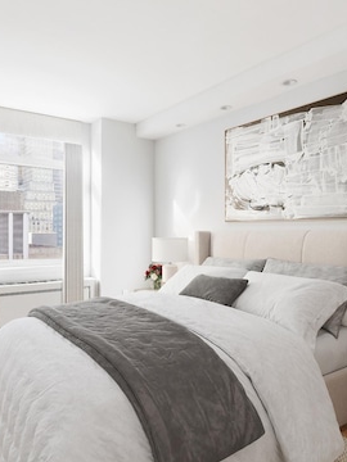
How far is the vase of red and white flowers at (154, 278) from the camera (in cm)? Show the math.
Edge pixels: (153, 263), (153, 289)
Actual span: about 30.2 cm
Span in the image = 289 - 263 = 26 px
Focal length: about 390 px
Depth = focal length * actual span / span in the image = 390 * 30.2 / 26 = 453.0 cm
